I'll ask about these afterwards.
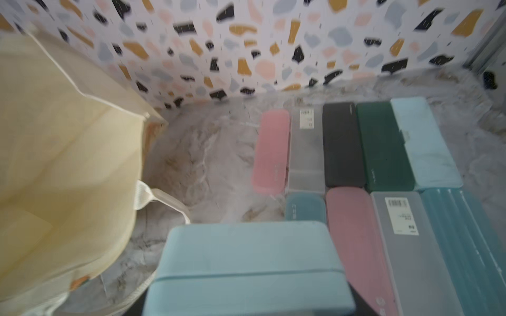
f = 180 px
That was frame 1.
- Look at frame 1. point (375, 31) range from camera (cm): 41.3
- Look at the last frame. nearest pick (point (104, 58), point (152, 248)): point (152, 248)
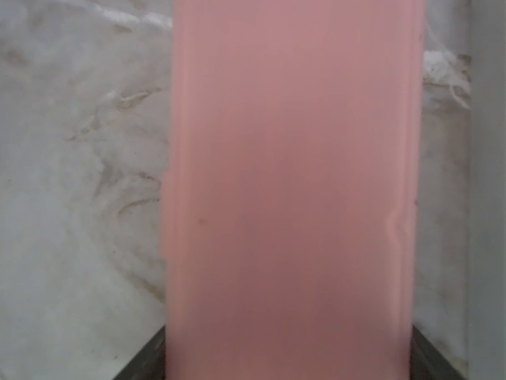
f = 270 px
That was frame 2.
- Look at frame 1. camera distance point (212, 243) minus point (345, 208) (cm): -25.4
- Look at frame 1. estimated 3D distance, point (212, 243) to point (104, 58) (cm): 65.9
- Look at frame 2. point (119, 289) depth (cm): 11.5
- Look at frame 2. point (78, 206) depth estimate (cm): 11.8
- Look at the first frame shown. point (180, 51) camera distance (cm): 47.9
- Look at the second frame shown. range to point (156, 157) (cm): 11.4
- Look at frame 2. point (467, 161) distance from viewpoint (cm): 9.6
